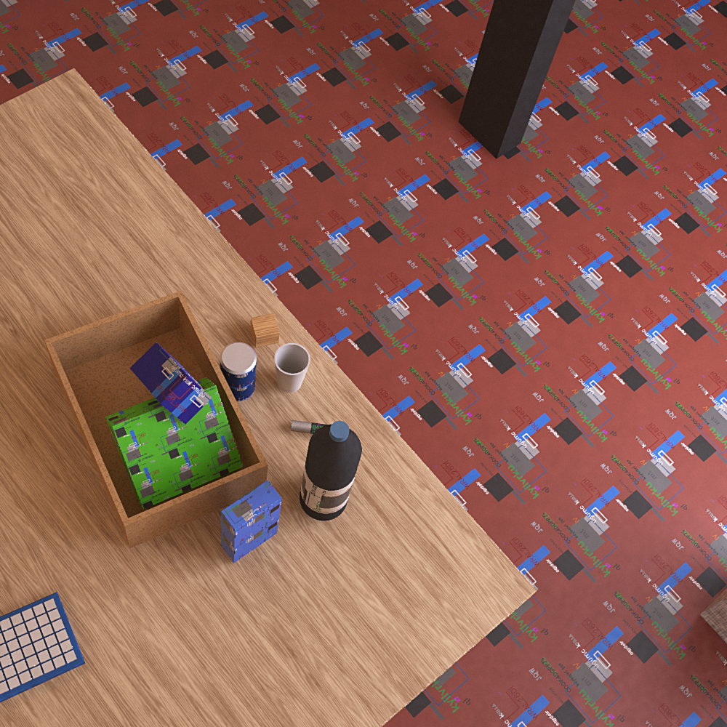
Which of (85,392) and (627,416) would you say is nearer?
(85,392)

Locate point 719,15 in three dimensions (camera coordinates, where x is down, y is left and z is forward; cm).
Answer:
(-114.3, -116.9, 353.8)

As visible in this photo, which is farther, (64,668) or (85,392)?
(85,392)

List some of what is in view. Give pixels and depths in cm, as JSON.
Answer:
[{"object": "box", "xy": [170, 383], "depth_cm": 182.0}, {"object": "block", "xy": [264, 330], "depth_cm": 206.1}]

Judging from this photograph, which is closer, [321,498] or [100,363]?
[321,498]

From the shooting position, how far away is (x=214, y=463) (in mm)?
1897

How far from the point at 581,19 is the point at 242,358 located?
208.5 centimetres

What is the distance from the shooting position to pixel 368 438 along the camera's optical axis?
2029mm

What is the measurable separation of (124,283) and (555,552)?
4.027 ft

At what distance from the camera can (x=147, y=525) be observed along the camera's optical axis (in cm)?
182.8

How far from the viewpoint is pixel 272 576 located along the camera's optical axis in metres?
1.888

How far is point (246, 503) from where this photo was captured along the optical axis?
1751mm

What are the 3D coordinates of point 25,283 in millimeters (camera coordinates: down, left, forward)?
(-155, 657, 2095)

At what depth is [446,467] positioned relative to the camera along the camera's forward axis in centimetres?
269.0

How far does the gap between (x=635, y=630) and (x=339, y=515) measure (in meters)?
0.984

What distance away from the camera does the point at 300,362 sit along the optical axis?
2030mm

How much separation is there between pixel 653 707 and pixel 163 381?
1417 millimetres

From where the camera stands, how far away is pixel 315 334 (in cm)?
282.0
